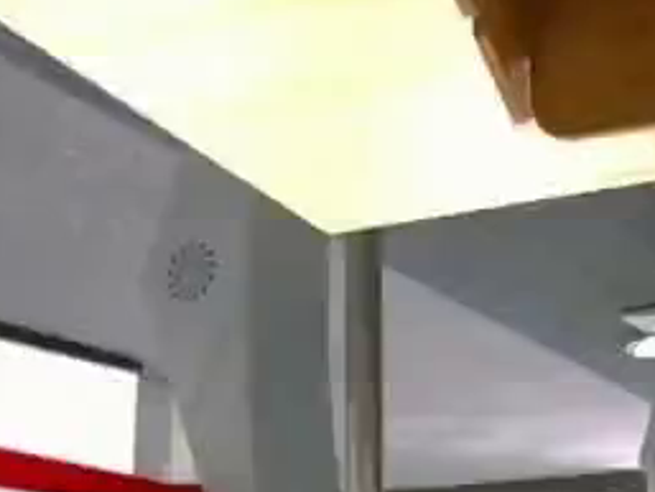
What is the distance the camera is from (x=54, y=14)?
48.7cm

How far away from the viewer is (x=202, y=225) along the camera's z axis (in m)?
1.651

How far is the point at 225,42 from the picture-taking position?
509 millimetres

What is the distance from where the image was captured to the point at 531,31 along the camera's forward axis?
0.281 metres

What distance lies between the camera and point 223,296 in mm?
1595

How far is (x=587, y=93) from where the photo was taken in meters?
0.266
